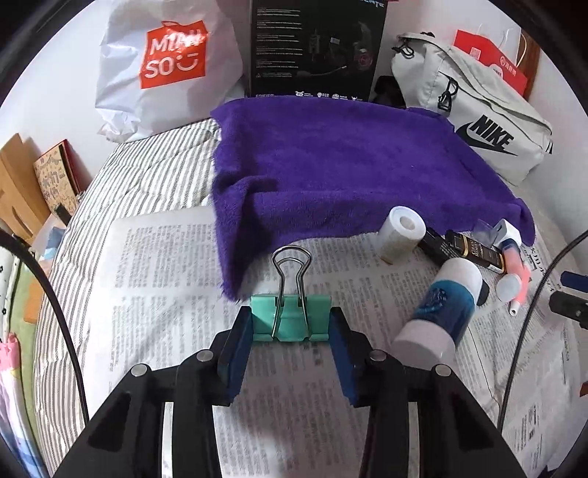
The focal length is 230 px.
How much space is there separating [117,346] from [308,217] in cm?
14.9

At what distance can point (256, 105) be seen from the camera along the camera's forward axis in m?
0.23

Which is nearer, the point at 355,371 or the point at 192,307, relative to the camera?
the point at 355,371

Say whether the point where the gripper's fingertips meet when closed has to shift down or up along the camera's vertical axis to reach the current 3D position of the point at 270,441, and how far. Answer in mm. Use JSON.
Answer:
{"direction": "down", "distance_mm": 60}

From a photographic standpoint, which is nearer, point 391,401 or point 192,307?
point 391,401

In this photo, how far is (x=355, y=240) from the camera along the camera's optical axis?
0.16 meters

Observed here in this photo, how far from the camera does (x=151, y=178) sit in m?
0.20

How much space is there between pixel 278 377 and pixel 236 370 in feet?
0.13

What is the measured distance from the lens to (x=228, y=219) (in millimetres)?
109

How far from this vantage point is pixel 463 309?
94 mm

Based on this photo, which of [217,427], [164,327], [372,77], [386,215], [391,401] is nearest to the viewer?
[391,401]

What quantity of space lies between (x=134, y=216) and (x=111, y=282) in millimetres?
64

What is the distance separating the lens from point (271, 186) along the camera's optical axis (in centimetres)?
16.7

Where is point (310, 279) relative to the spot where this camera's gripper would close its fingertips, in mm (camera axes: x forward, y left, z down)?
(11, -13, -20)

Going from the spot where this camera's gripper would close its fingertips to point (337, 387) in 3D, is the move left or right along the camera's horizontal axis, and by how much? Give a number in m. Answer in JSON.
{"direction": "right", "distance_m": 0.025}

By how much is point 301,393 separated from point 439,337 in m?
0.08

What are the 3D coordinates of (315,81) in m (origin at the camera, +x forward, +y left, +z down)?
(0.286, -0.041, -0.283)

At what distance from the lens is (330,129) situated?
0.25 meters

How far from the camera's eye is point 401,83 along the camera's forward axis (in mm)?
300

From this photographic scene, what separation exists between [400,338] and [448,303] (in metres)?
0.03

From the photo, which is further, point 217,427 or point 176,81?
point 176,81

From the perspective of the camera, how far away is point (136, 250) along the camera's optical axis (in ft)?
0.47

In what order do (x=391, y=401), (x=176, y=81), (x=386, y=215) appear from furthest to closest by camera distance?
1. (x=176, y=81)
2. (x=386, y=215)
3. (x=391, y=401)

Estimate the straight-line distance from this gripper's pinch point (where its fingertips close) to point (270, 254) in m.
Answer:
0.04

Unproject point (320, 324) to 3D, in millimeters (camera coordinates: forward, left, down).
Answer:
(113, -15, 36)

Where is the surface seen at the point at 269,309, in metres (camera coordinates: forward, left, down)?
(0.114, 0.011, 0.028)
